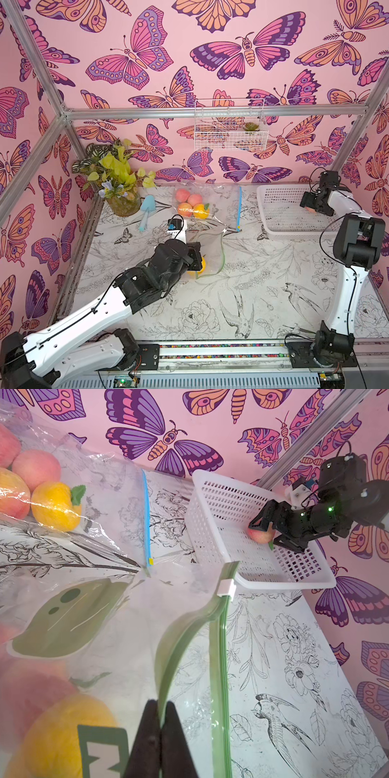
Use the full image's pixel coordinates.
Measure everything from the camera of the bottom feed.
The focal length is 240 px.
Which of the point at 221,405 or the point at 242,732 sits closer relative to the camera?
the point at 242,732

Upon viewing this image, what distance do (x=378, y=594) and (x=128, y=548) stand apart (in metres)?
0.59

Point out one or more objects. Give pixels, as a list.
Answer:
- white slider (227, 588)
- green zip-top bag (68, 610)

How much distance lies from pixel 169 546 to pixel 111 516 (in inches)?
5.20

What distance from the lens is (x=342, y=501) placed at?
1.513ft

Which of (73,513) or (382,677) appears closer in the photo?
(73,513)

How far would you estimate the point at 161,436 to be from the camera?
1.856ft

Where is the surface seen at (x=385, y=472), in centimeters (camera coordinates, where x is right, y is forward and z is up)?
(43.5, 62.2, 24.4)

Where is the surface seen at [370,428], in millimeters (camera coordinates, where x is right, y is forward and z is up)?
(418, 641, 354)

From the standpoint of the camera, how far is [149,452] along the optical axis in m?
0.59

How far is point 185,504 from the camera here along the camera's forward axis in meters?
0.61

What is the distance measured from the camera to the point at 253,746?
0.40 m

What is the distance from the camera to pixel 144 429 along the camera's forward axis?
0.53 m

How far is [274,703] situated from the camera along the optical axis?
472 mm

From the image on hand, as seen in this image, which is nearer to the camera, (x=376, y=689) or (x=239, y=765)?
(x=239, y=765)

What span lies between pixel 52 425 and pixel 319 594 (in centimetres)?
77.2

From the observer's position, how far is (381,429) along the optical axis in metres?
0.62

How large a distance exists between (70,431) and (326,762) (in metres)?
0.78
